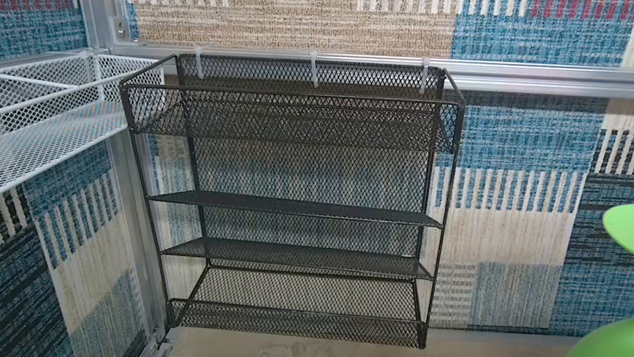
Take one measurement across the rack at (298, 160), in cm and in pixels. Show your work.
Actual size ≈ 44.9 cm
Edges: (143, 180), (447, 209)
Size in pixels = √((447 − 143)² + (209 − 180)²) = 305 px
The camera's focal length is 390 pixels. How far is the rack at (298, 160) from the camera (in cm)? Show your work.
Distance = focal length × actual size ÷ size in pixels = 390 × 44.9 ÷ 305 = 57.4 cm
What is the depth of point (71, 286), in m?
0.470
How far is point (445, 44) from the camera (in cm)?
49.4
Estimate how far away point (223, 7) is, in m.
0.486
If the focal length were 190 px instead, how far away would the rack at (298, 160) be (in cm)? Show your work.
Distance = focal length × actual size ÷ size in pixels = 190 × 44.9 ÷ 305 = 28.0 cm
